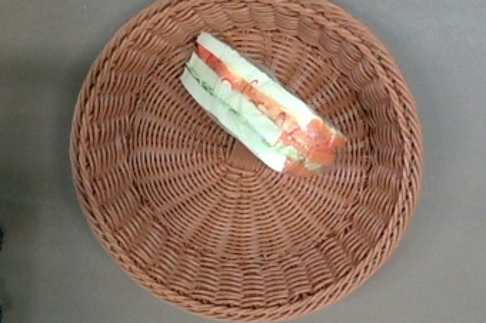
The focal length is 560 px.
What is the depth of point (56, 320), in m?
0.572
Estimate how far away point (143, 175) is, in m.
0.505
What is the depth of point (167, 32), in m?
0.449
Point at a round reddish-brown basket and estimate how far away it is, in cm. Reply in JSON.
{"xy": [233, 240], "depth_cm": 51.9}
